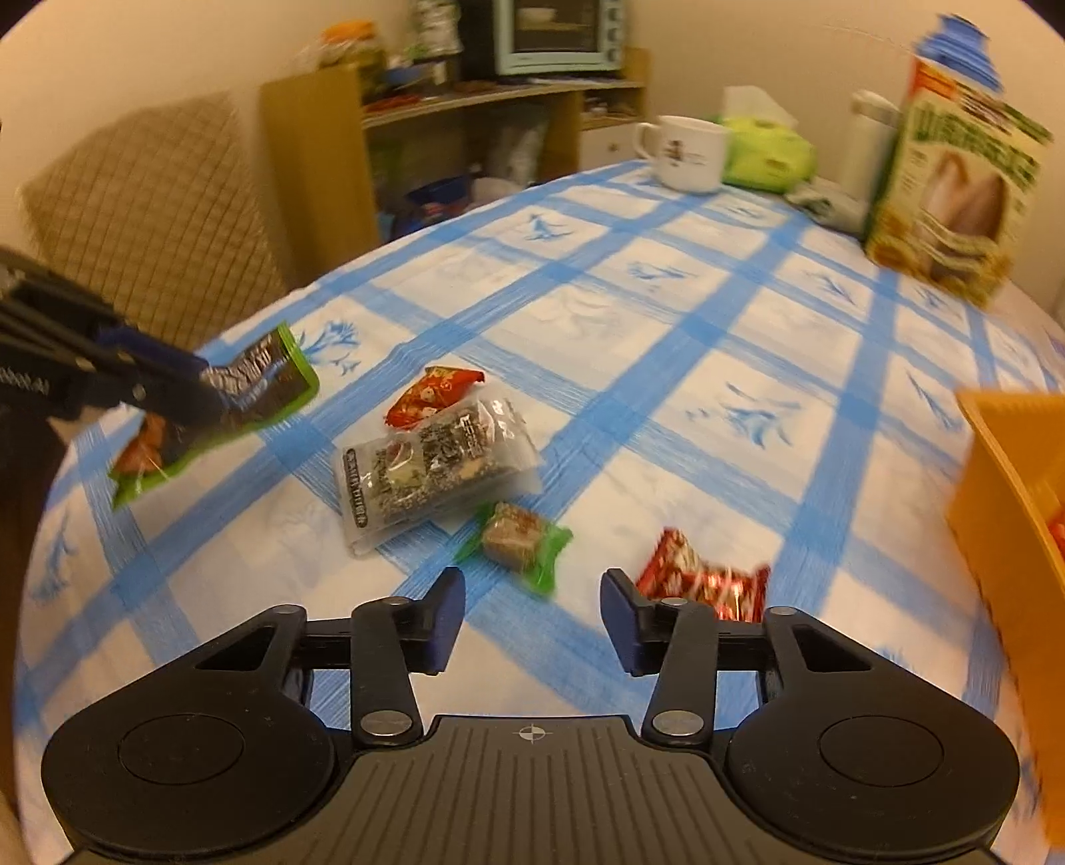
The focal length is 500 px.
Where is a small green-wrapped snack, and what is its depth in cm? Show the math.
Position in the image: (523, 541)
Opposite edges: (507, 567), (530, 510)
Apparent size = sqrt((530 - 507)^2 + (567 - 510)^2) = 61 px
Physical size: about 2.4 cm
Depth = focal length * physical size / apparent size = 500 * 2.4 / 61 = 19.7 cm
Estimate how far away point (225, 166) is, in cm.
65.2
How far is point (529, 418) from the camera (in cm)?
24.7
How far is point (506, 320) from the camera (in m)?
0.31
